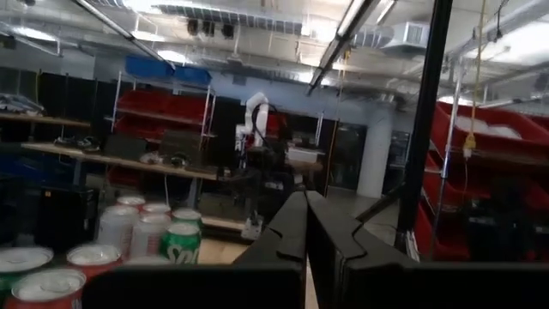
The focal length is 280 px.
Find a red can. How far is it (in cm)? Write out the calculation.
Position in the image: (94, 258)
Edge pixels: (74, 267), (116, 248)
Apparent size = √((116 − 74)² + (267 − 248)²) = 46 px
Real size ≈ 5.2 cm
Depth = focal length × real size ÷ apparent size = 280 × 5.2 ÷ 46 = 31.7 cm
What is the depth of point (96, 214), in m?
2.419
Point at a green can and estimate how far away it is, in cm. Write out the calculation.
Position in the image: (180, 243)
Edge pixels: (161, 240), (199, 246)
Apparent size = √((199 − 161)² + (246 − 240)²) = 38 px
Real size ≈ 6.1 cm
Depth = focal length × real size ÷ apparent size = 280 × 6.1 ÷ 38 = 44.9 cm
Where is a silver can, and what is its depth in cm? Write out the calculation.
Position in the image: (149, 228)
Edge pixels: (133, 230), (159, 240)
Apparent size = √((159 − 133)² + (240 − 230)²) = 28 px
Real size ≈ 4.8 cm
Depth = focal length × real size ÷ apparent size = 280 × 4.8 ÷ 28 = 48.0 cm
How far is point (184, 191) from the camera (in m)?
2.988
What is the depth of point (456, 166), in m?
1.646
